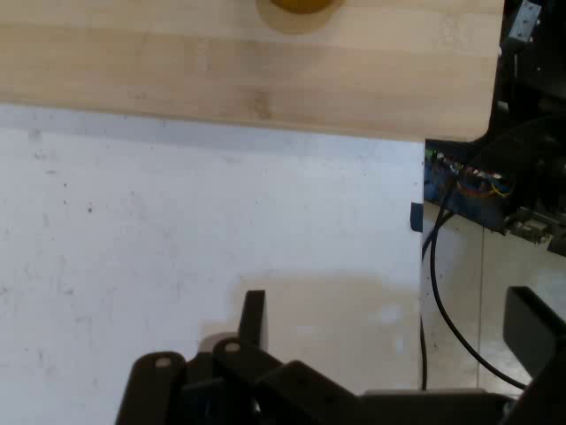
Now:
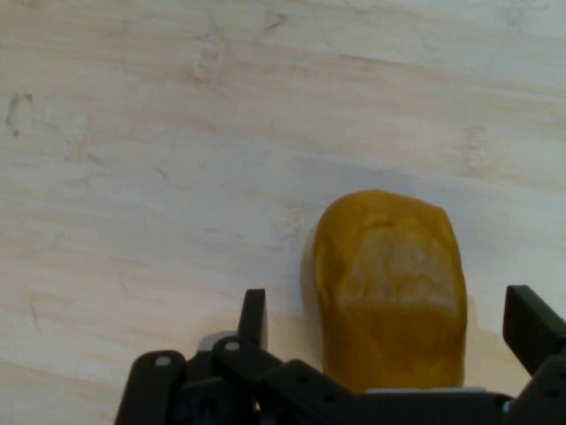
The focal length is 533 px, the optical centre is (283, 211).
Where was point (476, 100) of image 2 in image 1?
out of view
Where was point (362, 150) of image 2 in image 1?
out of view
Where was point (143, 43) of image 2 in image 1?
out of view
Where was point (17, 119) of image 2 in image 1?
out of view
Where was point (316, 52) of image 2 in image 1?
out of view
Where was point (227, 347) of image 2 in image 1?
on the gripper
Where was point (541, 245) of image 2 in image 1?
out of view
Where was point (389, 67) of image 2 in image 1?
out of view
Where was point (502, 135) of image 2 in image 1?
out of view
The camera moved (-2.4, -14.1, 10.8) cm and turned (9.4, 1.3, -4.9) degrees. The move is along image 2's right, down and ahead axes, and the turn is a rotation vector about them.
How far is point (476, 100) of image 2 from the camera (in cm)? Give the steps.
Same point in image 1: out of view, so can't triangulate
Estimated depth ≈ 26.1 cm
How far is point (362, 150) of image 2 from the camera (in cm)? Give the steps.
Same point in image 1: out of view, so can't triangulate
Estimated depth ≈ 26.2 cm
